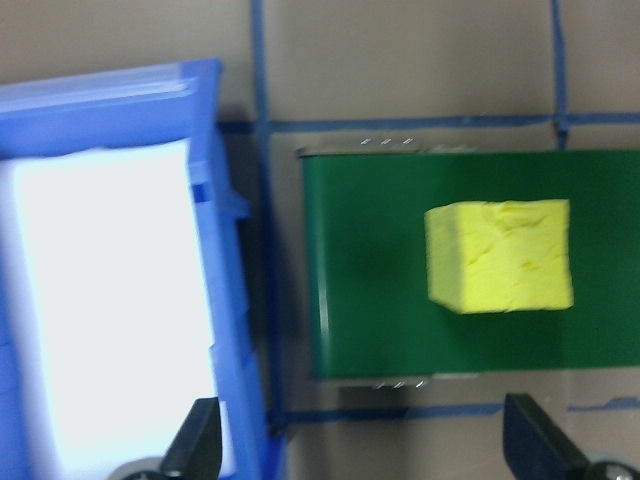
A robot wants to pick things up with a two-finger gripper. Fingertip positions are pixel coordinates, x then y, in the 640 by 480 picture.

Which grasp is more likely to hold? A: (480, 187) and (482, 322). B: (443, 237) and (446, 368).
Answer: A

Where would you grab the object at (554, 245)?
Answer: [[490, 182], [497, 327]]

